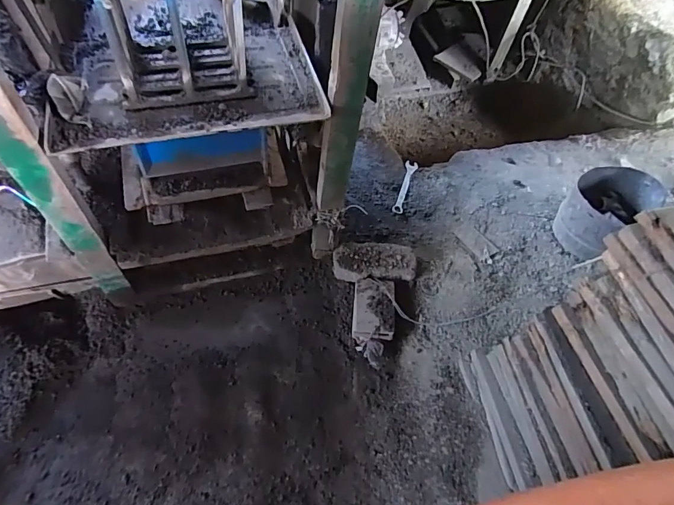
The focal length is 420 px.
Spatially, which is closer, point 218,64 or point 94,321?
point 218,64

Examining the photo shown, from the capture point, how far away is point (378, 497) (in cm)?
124.2

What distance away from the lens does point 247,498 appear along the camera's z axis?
1214mm

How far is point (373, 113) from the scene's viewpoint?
197.8 centimetres

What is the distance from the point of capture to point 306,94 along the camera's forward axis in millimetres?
999

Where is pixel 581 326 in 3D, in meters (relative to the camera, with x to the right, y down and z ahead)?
(0.521, 0.155, 0.902)

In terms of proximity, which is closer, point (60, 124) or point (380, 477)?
point (60, 124)

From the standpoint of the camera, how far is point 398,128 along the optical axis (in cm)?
266.4

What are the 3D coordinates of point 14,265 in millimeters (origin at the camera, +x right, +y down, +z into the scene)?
(-846, 31, 1095)

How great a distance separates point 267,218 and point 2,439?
982 mm

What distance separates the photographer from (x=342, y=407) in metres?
1.369

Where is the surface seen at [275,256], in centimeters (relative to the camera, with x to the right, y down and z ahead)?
(-22.5, 1.1, 153.3)

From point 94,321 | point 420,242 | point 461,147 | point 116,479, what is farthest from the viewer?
point 461,147

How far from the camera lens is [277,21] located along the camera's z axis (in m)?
1.176

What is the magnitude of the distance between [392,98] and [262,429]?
224.3 centimetres

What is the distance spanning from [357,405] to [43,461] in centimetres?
90.5

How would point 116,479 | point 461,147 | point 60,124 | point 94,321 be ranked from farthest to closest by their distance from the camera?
point 461,147 → point 94,321 → point 116,479 → point 60,124

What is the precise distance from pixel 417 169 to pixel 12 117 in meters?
1.553

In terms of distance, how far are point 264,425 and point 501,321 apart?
82.8 cm

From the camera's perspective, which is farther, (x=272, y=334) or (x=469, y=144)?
(x=469, y=144)

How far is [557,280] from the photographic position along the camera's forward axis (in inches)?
59.40

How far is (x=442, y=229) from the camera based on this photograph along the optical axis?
1693mm

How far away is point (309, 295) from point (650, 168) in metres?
1.819
